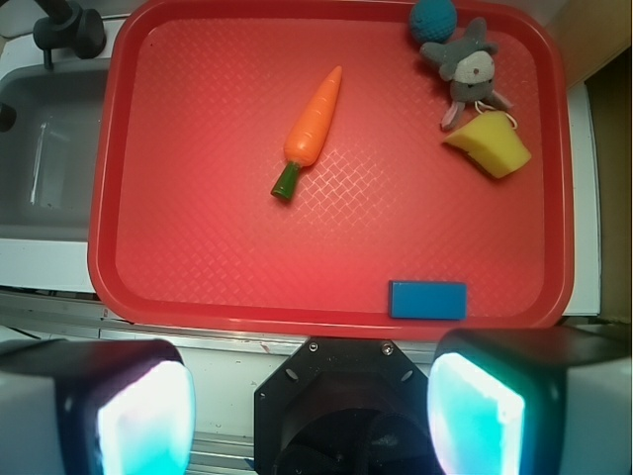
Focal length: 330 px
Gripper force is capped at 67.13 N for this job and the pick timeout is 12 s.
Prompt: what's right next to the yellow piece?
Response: A grey plush toy is right next to the yellow piece.

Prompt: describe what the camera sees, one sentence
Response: A red tray holds a toy carrot, a blue block, a yellow piece, a grey plush toy and a blue ball, with the gripper at the bottom edge and a grey sink to the left.

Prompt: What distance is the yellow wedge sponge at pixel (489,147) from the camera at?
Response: ~26.8 cm

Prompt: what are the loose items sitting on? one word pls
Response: Tray

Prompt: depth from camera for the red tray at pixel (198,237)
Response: ~28.8 cm

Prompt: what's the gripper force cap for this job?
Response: The gripper force cap is 67.13 N.

